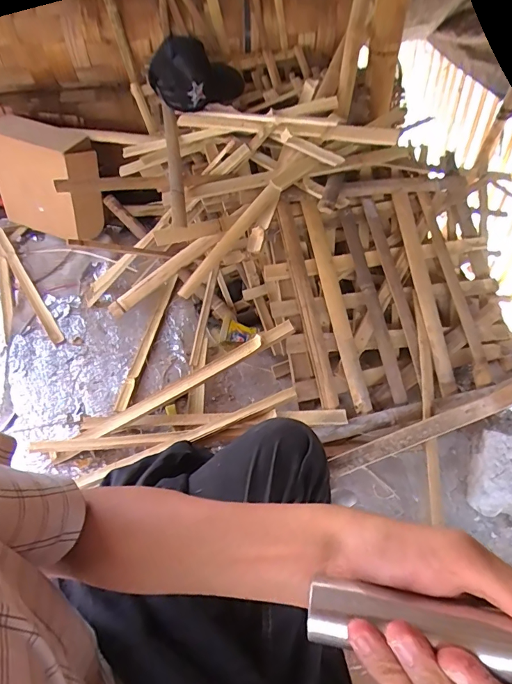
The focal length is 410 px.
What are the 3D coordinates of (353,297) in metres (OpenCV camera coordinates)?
(0.203, -0.094, 0.859)

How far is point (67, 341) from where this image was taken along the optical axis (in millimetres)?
942

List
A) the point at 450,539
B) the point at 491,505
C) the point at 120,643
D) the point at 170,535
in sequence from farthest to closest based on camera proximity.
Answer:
the point at 491,505
the point at 120,643
the point at 170,535
the point at 450,539

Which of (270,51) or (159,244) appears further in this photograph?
(270,51)

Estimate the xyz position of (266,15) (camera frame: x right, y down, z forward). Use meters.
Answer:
(0.030, -0.911, 1.146)

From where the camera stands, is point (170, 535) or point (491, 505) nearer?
point (170, 535)

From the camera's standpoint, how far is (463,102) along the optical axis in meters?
2.04

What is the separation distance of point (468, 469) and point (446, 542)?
641mm

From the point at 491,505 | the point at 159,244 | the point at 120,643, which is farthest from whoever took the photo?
the point at 159,244

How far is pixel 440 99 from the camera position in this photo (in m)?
2.28

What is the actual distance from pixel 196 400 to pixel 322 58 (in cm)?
103.8

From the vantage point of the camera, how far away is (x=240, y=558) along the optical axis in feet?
0.93

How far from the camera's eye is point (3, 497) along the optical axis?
0.893ft

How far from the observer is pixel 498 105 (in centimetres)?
170.7

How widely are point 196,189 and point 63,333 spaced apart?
45.0 cm

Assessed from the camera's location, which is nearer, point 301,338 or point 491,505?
point 491,505

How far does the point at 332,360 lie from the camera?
0.90 metres

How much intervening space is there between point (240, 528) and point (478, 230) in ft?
3.07

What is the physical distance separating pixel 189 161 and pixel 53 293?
0.47m

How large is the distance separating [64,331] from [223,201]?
47.5 cm

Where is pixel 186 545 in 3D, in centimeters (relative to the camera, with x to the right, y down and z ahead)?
(-5.2, 15.3, 31.0)

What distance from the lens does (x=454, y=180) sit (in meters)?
0.92

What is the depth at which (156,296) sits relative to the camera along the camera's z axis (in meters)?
1.03
